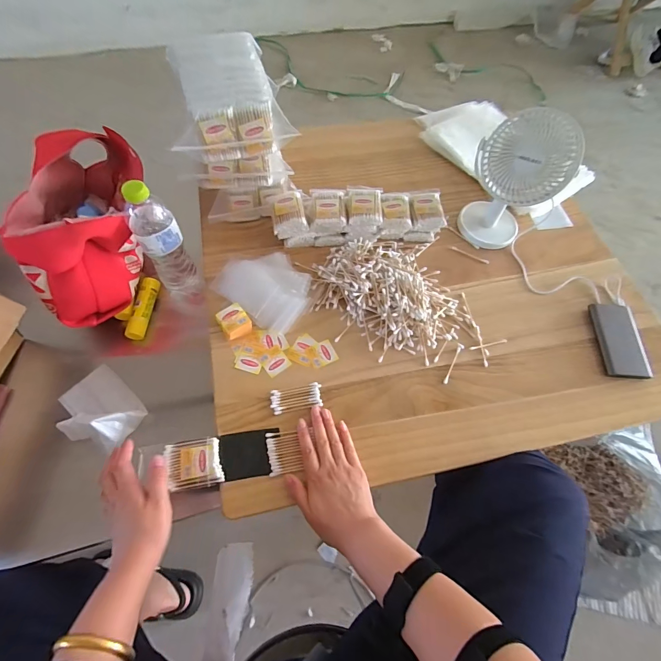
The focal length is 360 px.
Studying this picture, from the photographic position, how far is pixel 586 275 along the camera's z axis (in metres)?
0.679

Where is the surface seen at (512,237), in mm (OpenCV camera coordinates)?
(353, -180, 706)

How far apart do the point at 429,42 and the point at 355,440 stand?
2427 mm

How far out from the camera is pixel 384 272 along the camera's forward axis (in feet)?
2.018

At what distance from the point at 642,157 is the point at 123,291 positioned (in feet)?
7.259

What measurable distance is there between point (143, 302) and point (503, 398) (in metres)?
0.625

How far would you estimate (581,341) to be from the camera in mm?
626

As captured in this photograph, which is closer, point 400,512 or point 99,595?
point 99,595

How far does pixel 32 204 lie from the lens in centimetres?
56.5

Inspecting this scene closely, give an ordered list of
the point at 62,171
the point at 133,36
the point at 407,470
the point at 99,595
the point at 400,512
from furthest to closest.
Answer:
the point at 133,36 → the point at 400,512 → the point at 62,171 → the point at 407,470 → the point at 99,595

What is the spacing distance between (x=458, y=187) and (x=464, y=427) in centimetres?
51.1

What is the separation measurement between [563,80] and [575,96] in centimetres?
15.6

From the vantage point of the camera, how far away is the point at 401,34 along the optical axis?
206.2cm

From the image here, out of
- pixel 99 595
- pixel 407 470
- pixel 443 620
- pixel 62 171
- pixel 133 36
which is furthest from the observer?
pixel 133 36

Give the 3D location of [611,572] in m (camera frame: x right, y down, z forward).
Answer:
(0.613, 0.527, 0.793)

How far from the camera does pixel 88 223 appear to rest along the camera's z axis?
1.706 feet

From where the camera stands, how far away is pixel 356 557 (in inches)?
15.61

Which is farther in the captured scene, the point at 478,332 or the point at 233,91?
the point at 478,332

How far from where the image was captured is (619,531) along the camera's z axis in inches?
34.86

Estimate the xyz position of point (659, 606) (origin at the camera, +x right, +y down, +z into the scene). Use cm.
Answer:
(84.2, 70.7, 93.1)

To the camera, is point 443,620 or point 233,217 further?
point 233,217

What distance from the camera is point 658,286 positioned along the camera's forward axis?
142.3cm

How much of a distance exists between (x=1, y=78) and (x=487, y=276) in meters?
2.195
